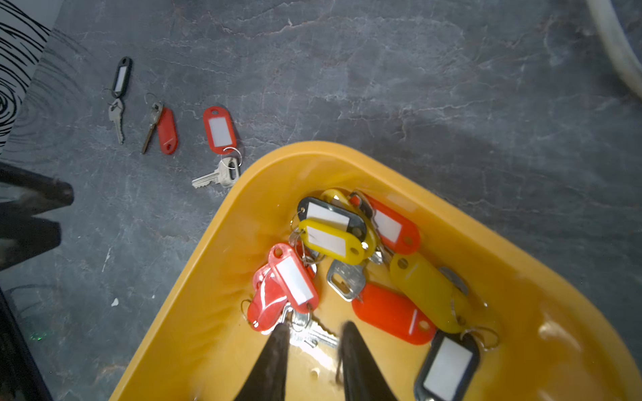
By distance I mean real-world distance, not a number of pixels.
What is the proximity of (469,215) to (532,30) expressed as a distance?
10.9cm

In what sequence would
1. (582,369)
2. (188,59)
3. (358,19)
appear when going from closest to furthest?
1. (582,369)
2. (358,19)
3. (188,59)

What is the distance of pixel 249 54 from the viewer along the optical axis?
204mm

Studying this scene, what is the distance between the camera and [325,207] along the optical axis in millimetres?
144

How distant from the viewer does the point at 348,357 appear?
0.267ft

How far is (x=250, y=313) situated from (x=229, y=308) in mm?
16

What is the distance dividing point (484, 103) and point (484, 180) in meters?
0.045

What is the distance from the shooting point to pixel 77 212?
0.856ft

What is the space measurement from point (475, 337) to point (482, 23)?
17.6 cm

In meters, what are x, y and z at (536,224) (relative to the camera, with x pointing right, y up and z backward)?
(0.117, -0.012, -0.127)

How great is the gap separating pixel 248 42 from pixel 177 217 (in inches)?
6.55

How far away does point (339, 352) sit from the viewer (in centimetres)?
14.8

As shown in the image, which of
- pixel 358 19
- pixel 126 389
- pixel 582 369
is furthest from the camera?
pixel 358 19

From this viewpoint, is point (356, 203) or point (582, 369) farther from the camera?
point (356, 203)

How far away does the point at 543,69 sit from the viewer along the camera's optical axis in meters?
0.133

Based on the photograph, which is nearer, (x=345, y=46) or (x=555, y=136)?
(x=555, y=136)

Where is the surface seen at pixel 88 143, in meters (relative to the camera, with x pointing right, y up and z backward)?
(-0.286, 0.066, -0.269)

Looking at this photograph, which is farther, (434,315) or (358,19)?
(358,19)

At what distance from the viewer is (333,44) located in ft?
0.584

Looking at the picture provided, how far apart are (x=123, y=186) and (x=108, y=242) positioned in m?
0.059

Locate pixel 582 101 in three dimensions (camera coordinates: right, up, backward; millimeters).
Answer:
(142, 50, -126)

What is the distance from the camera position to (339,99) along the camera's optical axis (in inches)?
6.75

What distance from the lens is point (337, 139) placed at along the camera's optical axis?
0.552 ft
